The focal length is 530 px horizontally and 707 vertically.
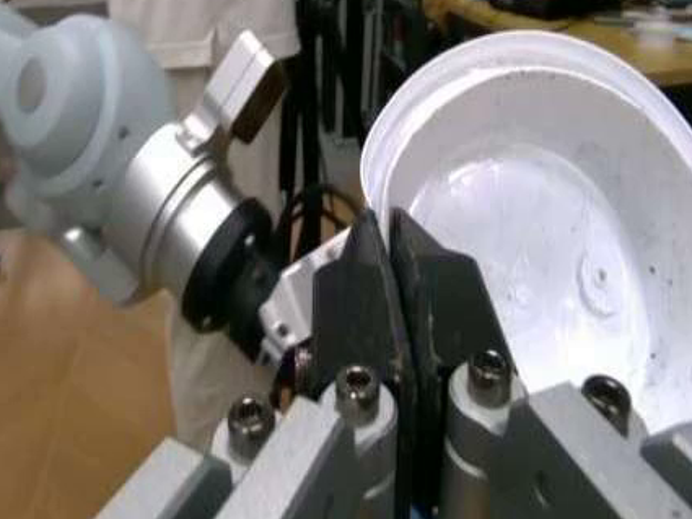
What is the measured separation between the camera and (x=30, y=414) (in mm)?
1516

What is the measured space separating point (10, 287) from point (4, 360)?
0.39 m

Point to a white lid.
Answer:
(577,238)

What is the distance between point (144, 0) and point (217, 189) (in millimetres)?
509

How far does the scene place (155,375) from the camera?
1631mm

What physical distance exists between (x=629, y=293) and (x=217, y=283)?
0.22 meters

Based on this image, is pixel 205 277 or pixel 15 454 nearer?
pixel 205 277

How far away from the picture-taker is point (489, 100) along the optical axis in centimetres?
16.1

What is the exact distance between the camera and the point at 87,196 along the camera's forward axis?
307mm

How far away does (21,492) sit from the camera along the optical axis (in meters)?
1.32

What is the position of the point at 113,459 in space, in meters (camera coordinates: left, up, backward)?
(0.621, -0.400, -1.398)

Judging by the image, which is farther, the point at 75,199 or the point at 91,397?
the point at 91,397

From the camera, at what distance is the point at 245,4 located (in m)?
0.74

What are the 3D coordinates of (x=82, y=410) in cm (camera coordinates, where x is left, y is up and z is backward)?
(77.0, -33.1, -152.4)

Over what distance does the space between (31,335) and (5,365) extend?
0.419ft

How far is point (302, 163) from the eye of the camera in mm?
1047

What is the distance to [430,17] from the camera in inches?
82.45

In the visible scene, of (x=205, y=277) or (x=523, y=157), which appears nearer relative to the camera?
(x=523, y=157)
